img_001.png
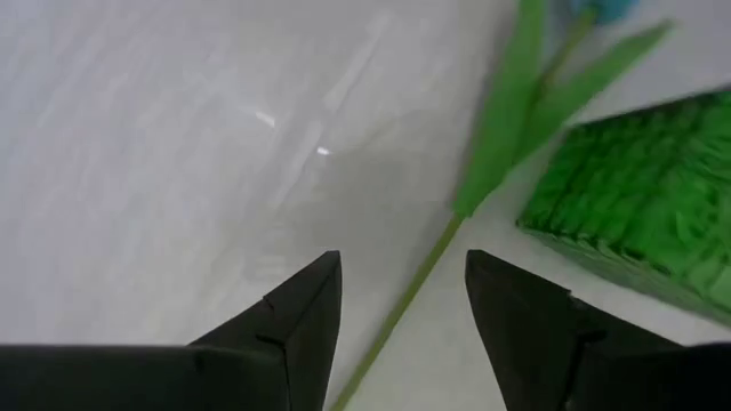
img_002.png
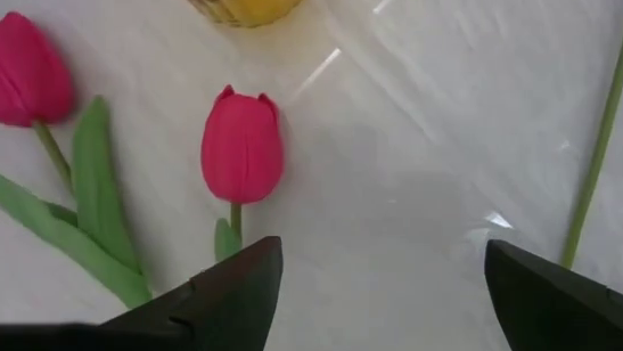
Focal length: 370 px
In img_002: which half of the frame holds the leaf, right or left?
left
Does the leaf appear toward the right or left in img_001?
right
